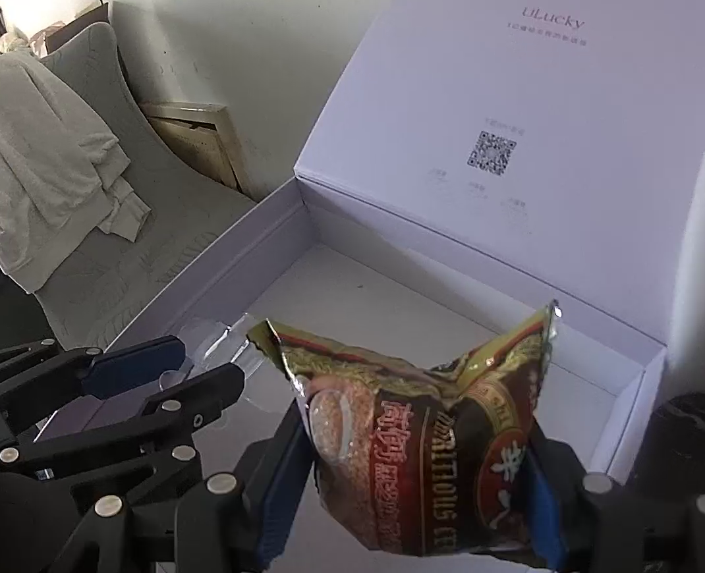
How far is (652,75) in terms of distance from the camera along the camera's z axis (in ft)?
0.44

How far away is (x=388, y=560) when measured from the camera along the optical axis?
0.492 feet

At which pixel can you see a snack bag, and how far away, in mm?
(418, 435), 83 mm

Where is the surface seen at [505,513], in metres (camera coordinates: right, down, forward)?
(0.034, 0.054, 0.080)

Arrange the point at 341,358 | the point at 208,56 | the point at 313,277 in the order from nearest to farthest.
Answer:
the point at 341,358 < the point at 313,277 < the point at 208,56

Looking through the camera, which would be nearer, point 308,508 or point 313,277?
point 308,508

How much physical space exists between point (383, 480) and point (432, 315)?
152mm

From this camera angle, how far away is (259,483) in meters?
0.08

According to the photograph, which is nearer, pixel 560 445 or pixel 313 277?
pixel 560 445

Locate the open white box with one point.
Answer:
[629, 402]

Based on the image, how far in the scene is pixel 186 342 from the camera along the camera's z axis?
0.21 meters

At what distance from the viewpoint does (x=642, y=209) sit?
0.14 m

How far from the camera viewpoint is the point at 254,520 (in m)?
0.07

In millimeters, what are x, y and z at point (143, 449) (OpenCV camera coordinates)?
(-64, 47, 103)

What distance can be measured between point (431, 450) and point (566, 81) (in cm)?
17.6

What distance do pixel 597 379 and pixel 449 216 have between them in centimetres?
11.3

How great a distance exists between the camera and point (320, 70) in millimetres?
505

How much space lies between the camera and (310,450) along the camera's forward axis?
100 millimetres

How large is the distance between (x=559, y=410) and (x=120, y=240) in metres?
0.79
